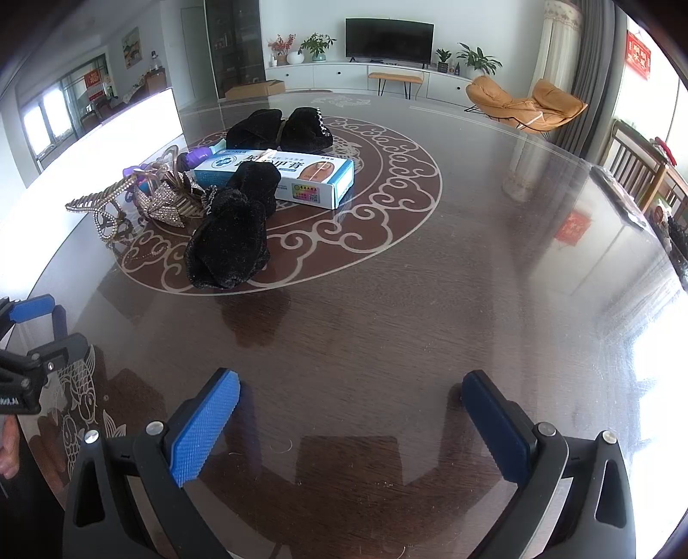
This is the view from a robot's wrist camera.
Compute the depth of the point at x=275, y=490 in camera coordinates. Report lengths in inches. Answer in JSON.
=> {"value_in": 3.3}
Of the two, the point at x=514, y=106 and the point at x=400, y=410, which one is farther back? Answer in JSON.
=> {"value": "point at x=514, y=106"}
Check the photo: how much farther is the point at x=279, y=333 than the point at x=510, y=427 in inches? Answer in JSON.
=> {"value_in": 2.5}
Work out how far the point at x=556, y=373 is from the camera's viewpoint. Report lengths in inches. Answer in JSON.
=> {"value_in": 4.4}
From the camera, how far is the point at x=457, y=259 in inches? Answer in JSON.
=> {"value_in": 6.2}
